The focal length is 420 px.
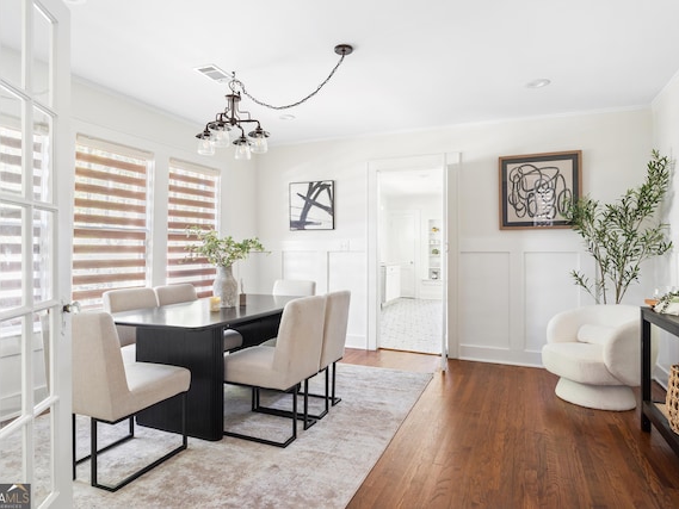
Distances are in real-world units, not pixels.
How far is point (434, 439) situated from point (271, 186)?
3.89 meters

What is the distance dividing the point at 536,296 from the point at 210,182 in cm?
379

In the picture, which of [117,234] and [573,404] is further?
[117,234]

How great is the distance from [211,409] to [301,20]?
94.4 inches

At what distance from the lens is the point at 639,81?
133 inches

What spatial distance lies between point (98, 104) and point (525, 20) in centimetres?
329

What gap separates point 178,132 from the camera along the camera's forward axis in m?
4.35

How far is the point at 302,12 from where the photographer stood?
7.90 feet

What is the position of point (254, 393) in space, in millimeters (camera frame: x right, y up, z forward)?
(-621, -1022, 3038)

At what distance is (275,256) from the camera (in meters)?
5.47

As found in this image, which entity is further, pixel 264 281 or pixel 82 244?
pixel 264 281

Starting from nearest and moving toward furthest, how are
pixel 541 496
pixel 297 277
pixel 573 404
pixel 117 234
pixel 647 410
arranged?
pixel 541 496
pixel 647 410
pixel 573 404
pixel 117 234
pixel 297 277

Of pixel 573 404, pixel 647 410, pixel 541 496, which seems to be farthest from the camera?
pixel 573 404

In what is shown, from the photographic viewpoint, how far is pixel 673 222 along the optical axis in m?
3.43

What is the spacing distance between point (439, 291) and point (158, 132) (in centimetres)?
721

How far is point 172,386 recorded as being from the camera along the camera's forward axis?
2245 mm

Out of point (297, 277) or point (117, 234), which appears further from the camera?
point (297, 277)

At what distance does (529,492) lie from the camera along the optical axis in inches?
78.0

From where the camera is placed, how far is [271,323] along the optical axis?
360 cm

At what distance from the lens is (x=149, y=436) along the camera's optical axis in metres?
2.54

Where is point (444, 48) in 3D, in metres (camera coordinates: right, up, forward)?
(0.71, 1.40, 2.83)

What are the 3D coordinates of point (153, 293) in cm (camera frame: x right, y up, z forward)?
(-148, -31, 329)

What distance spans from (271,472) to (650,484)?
188cm
